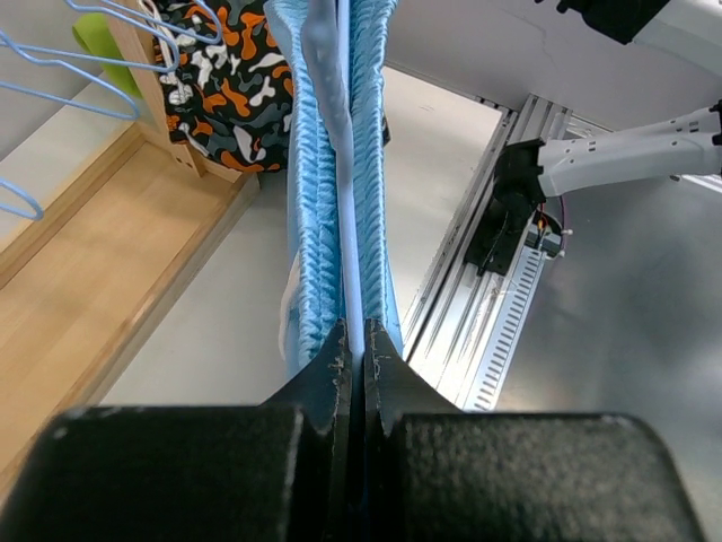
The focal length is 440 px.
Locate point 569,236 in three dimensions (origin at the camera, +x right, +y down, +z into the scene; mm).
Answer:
(336, -62, 724)

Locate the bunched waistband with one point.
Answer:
[311, 169]

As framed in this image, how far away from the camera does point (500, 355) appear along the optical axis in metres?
0.63

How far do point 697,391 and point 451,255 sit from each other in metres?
0.40

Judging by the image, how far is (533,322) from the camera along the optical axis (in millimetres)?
652

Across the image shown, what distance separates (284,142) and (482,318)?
37.2 cm

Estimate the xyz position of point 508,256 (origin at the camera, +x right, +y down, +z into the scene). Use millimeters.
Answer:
(223, -27, 687)

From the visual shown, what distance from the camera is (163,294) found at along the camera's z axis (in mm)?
597

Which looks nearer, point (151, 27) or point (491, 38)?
point (151, 27)

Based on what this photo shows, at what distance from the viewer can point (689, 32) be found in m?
0.38

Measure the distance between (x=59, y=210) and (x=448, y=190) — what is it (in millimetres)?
611

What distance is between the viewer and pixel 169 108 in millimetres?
539

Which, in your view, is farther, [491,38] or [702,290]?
[491,38]

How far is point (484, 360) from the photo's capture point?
2.039 ft

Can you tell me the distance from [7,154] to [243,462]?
93.0 cm

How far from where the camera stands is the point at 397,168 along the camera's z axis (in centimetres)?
76.7

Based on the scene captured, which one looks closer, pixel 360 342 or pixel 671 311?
pixel 360 342

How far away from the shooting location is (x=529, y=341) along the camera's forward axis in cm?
63.9
